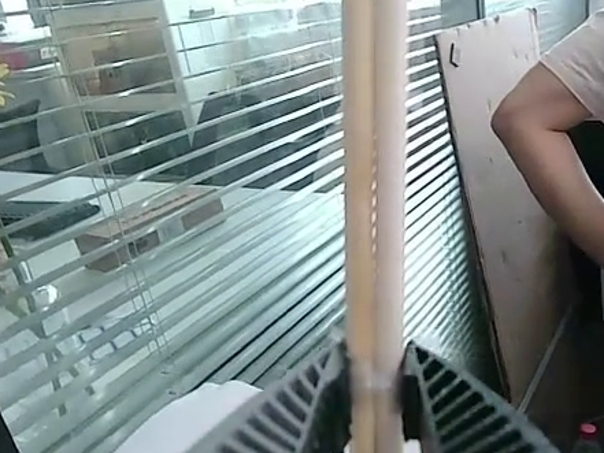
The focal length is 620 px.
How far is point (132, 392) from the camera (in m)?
0.520
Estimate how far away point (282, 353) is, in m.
0.687
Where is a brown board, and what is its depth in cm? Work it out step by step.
Pixel: (485, 54)
Edge pixels: (484, 19), (532, 374)
Apparent size = √((532 - 484)² + (374 - 19)²) = 358 px
Real size ≈ 69.9 cm
Distance from the camera = focal length × real size / apparent size = 620 × 69.9 / 358 = 121.1 cm
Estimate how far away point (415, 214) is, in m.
0.940
